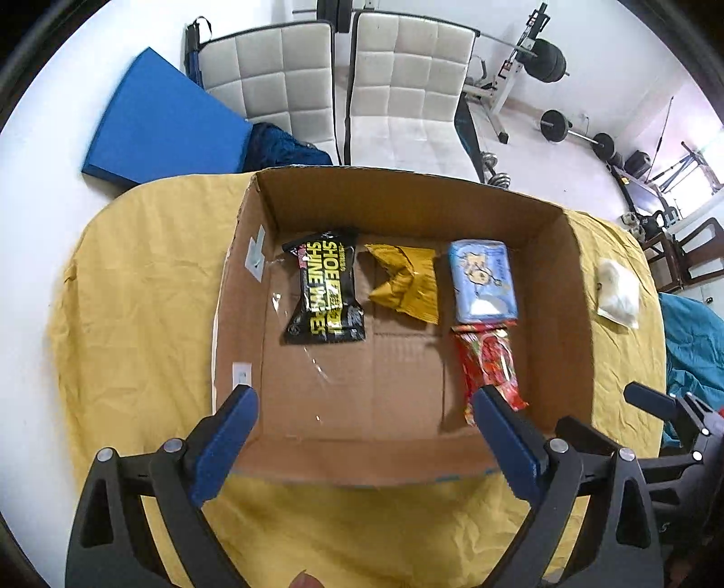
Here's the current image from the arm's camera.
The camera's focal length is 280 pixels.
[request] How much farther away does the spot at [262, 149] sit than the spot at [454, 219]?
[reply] 325 mm
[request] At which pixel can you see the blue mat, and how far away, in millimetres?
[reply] [167, 121], 345 mm
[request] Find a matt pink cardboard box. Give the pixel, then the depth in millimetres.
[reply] I don't see any matt pink cardboard box in this image.
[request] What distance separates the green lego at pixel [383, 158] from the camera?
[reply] I can't tell, because I don't see any green lego.
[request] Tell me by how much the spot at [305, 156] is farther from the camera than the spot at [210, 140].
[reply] 180 mm
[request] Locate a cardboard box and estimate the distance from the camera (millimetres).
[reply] [362, 457], 210 mm
